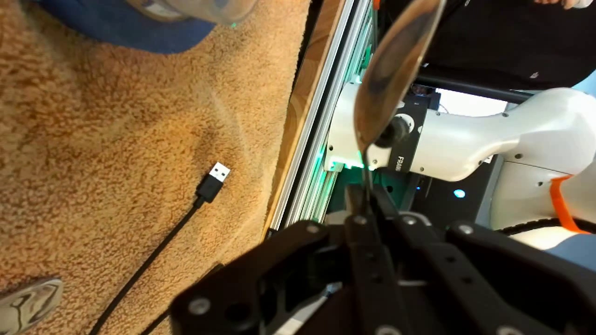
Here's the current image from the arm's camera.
Tell me whether the spot at (523, 158) is closer to the camera than the blue tape at (162, 36).
A. Yes B. No
Answer: B. No
I'd like the distance from the camera to the spot at (171, 119).
A. 29 cm B. 19 cm C. 13 cm
Answer: B. 19 cm
Which lies at the greater depth: the spot at (495, 46) or the spot at (520, 224)?
A. the spot at (495, 46) B. the spot at (520, 224)
Answer: A. the spot at (495, 46)
Say the depth of the spot at (368, 216).
A. 8 cm B. 13 cm C. 22 cm
Answer: B. 13 cm
Estimate the camera's range to the spot at (118, 284).
A. 13 cm B. 20 cm C. 9 cm
Answer: B. 20 cm
Where along the depth axis is the spot at (113, 276), counting from the camera?
A. 19 cm B. 10 cm
Answer: A. 19 cm
